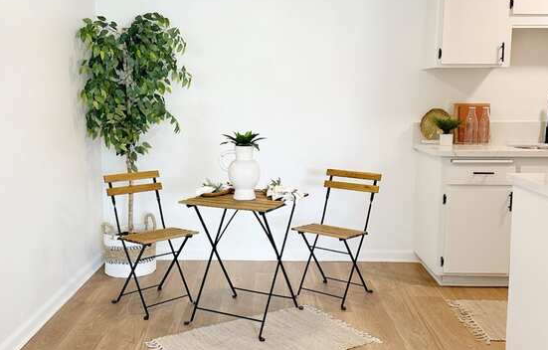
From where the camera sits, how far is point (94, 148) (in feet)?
15.8

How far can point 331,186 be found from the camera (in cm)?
441

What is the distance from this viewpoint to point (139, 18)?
4541mm

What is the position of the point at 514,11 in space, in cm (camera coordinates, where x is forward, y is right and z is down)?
(447, 173, -118)

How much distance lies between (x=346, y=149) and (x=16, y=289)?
2.76 metres

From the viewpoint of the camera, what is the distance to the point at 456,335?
11.6 ft

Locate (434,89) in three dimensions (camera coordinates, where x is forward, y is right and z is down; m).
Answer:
(4.95, 1.28, -0.68)

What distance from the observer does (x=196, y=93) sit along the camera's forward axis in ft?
16.3

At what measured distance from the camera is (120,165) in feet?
16.4

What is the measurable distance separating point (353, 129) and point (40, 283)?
2.66 meters

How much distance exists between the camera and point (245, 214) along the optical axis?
5.06m

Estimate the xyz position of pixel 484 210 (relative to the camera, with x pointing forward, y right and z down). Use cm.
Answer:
(435, 148, 25)

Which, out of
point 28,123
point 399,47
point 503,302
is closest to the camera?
point 28,123

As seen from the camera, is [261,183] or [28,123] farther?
[261,183]

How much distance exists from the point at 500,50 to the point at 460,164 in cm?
92

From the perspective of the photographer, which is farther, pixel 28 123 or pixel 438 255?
pixel 438 255

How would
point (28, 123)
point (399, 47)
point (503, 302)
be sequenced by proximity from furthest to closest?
point (399, 47)
point (503, 302)
point (28, 123)

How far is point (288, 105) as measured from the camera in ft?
16.3

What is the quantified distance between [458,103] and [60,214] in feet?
10.2

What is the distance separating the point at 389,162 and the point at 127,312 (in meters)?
2.41

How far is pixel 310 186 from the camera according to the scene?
504cm

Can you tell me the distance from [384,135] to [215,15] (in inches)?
65.6
